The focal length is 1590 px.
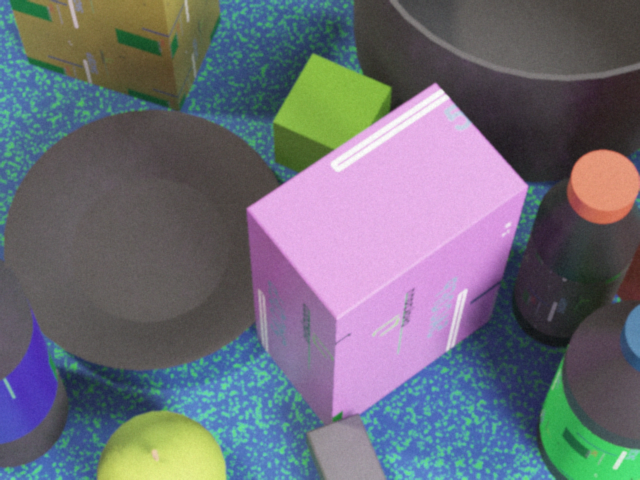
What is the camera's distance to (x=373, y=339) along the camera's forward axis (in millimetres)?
720

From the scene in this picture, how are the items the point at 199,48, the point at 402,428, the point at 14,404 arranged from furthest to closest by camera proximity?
the point at 199,48 > the point at 402,428 > the point at 14,404

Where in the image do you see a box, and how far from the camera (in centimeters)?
(382,254), 67.4 centimeters

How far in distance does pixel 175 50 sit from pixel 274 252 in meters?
0.187

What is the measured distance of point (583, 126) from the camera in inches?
31.80

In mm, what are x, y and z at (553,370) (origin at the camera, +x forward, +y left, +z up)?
(821, -121, -67)

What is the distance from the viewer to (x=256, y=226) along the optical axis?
687 millimetres

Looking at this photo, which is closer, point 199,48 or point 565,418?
point 565,418

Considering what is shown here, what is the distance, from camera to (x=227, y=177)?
33.57 inches

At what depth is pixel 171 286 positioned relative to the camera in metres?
0.835

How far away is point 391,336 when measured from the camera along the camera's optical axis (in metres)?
0.735

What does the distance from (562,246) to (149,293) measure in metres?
0.227

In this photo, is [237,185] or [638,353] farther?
[237,185]

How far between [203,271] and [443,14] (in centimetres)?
20.7

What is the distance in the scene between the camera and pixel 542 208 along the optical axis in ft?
2.437

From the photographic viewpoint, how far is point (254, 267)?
2.414 ft

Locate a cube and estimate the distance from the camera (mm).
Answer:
(325, 112), 830 mm

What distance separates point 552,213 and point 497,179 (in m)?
0.055

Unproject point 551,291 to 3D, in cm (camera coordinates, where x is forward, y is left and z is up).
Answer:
(76.8, -11.2, -2.5)
